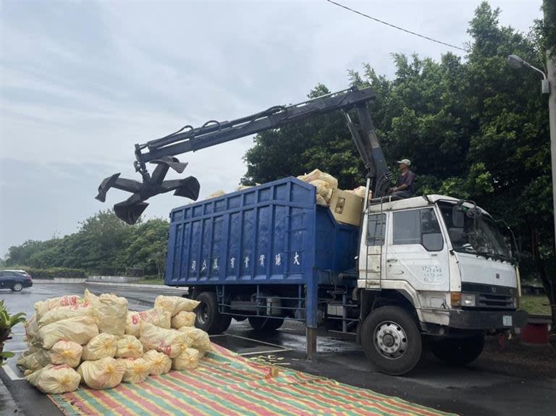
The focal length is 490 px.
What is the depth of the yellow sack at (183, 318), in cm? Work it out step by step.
Opposite edges: (171, 322), (196, 317)
Actual size ~ 39.9 cm
Size in the image = sqrt((196 - 171)**2 + (322 - 317)**2) = 25 px
Distance from the camera = focal length * actual size / size in the image = 490 * 39.9 / 25 = 782.0 cm
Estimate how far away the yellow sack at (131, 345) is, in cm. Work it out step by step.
Opposite edges: (116, 350), (143, 350)
Actual size ~ 35.1 cm
Size in the image = 143 - 116 = 27 px
Distance from the camera = focal length * actual size / size in the image = 490 * 35.1 / 27 = 637.0 cm
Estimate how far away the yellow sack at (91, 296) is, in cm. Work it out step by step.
Opposite edges: (83, 293), (98, 304)
Actual size ~ 23.4 cm
Size in the image = sqrt((98 - 83)**2 + (304 - 293)**2) = 19 px
Distance from the camera = focal length * actual size / size in the image = 490 * 23.4 / 19 = 603.5 cm
